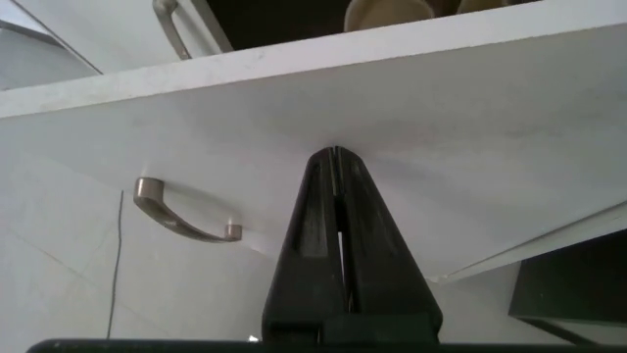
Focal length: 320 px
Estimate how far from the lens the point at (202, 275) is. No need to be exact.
99 cm
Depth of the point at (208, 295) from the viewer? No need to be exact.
96 cm
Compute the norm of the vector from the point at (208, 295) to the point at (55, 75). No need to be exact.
121 cm
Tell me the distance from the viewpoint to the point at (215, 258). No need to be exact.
98 cm
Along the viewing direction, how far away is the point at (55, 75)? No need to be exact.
139 cm
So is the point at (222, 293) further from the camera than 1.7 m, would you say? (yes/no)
no
